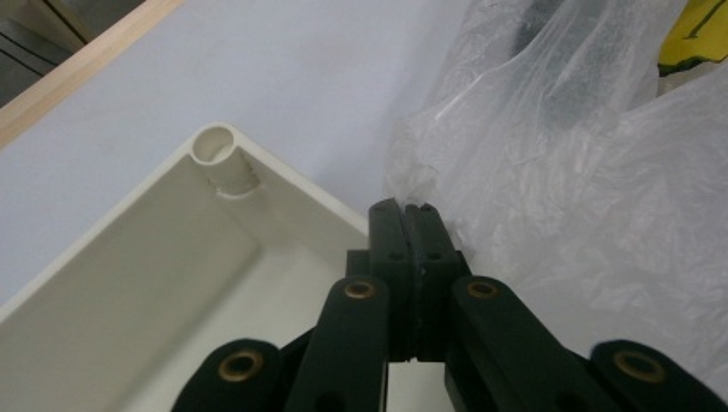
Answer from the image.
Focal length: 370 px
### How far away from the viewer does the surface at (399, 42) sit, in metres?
About 0.256 m.

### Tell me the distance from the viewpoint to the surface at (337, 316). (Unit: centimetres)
It's roughly 6.5 cm from the lens.

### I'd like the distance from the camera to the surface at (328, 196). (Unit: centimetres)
It's roughly 12.4 cm from the lens.

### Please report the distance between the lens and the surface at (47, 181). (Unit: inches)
I'd estimate 9.3 in.

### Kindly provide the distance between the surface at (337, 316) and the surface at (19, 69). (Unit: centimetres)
Estimated: 155.5 cm.

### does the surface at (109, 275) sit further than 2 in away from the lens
Yes.

